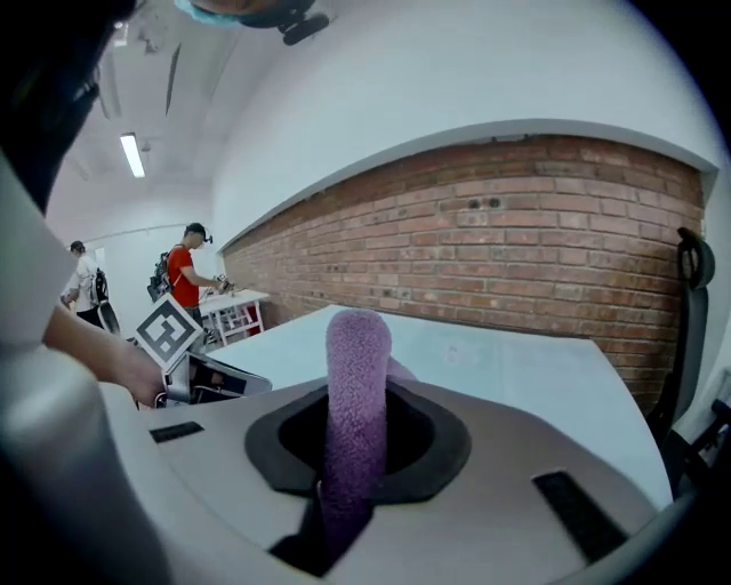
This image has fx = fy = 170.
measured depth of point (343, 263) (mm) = 947
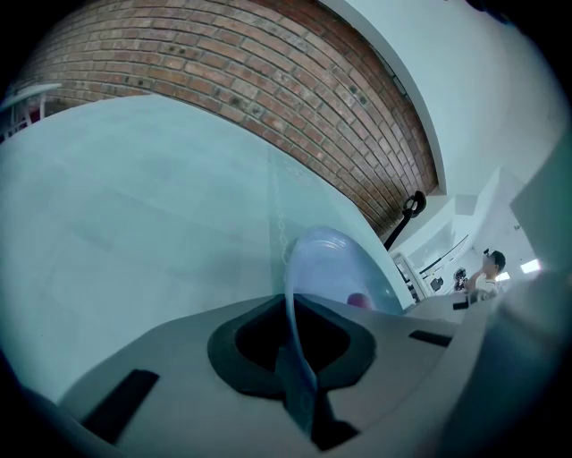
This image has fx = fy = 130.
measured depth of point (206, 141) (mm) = 235
